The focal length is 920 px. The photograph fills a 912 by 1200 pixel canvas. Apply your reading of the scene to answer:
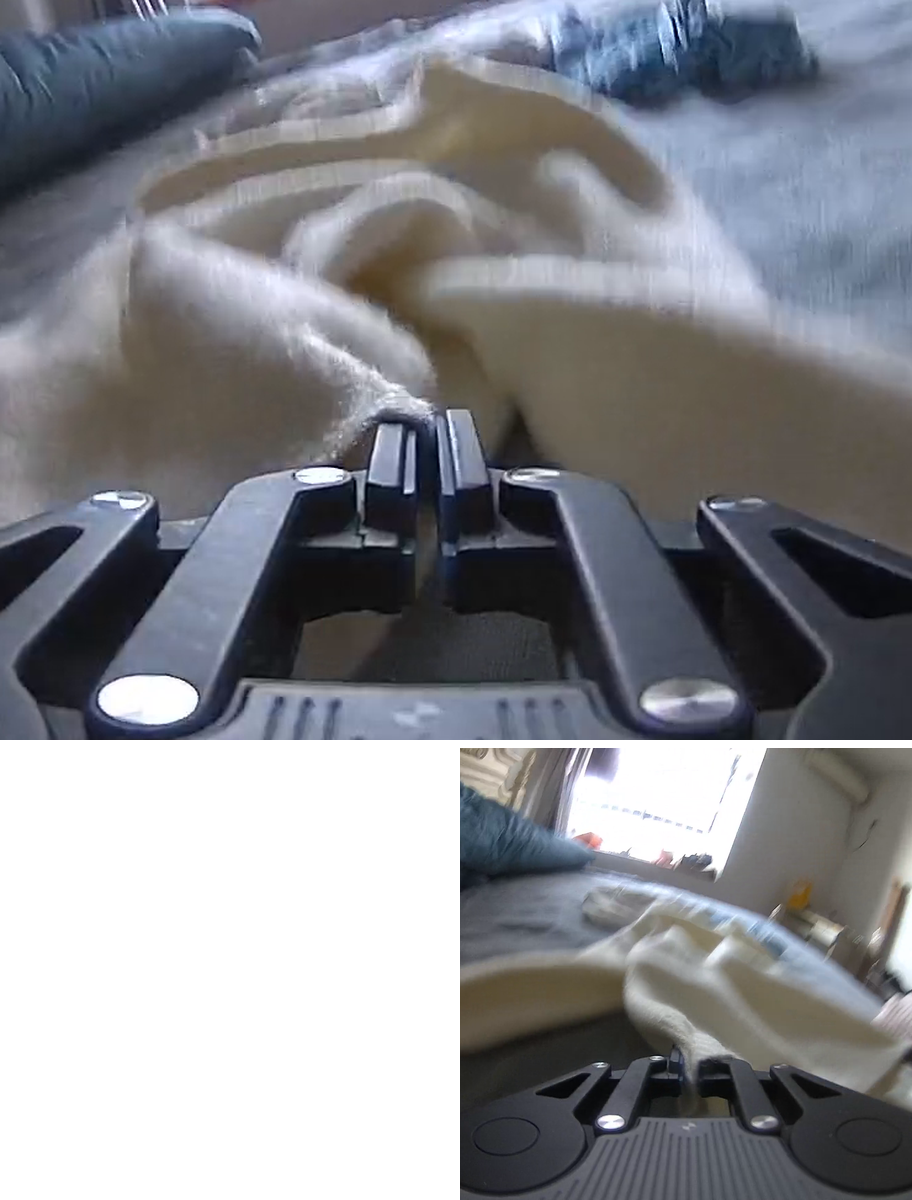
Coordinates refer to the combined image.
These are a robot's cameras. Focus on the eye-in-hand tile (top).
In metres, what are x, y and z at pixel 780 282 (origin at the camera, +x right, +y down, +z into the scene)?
(0.139, -0.034, 0.376)

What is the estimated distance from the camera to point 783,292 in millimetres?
366

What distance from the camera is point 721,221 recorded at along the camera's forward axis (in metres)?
0.448

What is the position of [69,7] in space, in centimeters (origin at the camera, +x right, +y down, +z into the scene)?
(-98.4, -89.9, 205.0)

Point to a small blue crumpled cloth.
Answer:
[684,48]

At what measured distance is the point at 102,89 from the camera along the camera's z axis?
48.38 inches

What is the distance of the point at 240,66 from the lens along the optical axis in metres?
1.577

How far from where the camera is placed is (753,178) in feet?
1.589

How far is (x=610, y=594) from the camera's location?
2.95 inches

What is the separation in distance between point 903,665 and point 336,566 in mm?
58

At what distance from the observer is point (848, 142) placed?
19.29 inches

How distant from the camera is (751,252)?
1.344 feet
